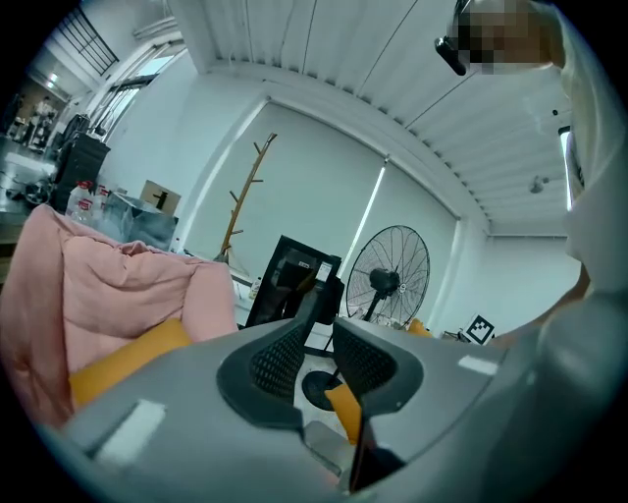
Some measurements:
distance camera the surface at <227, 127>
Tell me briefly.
Along the camera's viewing axis, the surface at <227, 127> is 1125 millimeters out.
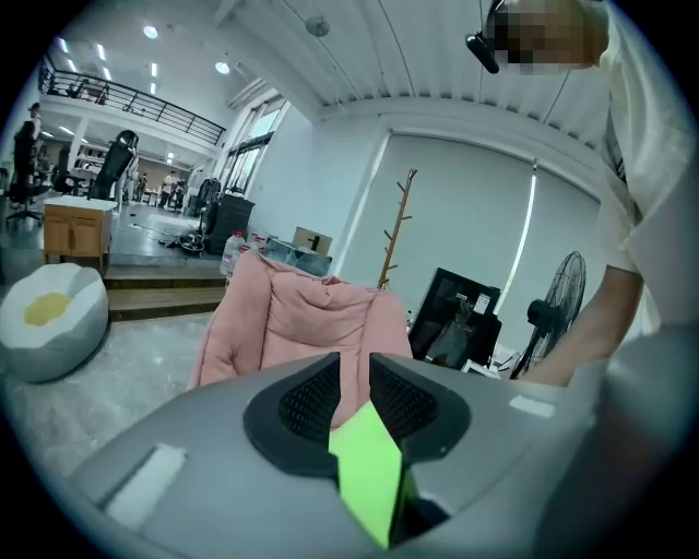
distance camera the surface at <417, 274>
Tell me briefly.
Along the camera's viewing axis, the surface at <417, 274> is 1576 millimeters out.
